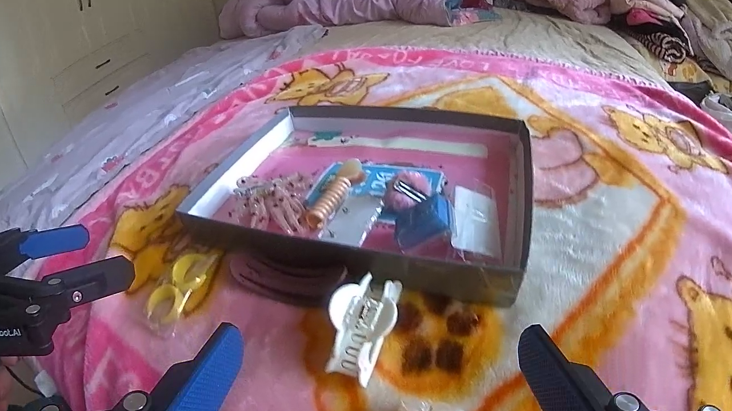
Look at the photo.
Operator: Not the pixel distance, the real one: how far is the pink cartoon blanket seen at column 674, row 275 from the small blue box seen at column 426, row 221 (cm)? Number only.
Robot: 22.5
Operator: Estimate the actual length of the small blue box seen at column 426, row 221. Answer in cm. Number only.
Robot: 4.5
